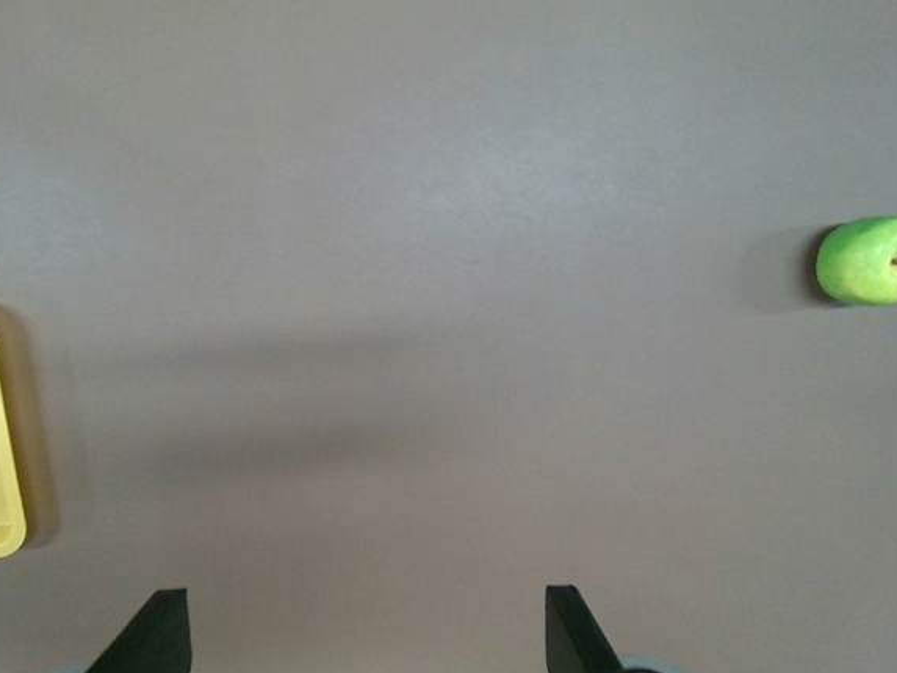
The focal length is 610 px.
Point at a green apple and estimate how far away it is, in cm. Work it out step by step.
Position in the image: (861, 257)
Edges: (860, 219), (860, 302)
Size in the image = 302 - 219 = 83 px
True size ≈ 7.3 cm
Depth = focal length · true size / size in the image = 610 · 7.3 / 83 = 53.7 cm
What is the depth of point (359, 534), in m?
0.640
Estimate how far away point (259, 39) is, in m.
0.543
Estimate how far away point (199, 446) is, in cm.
62.2
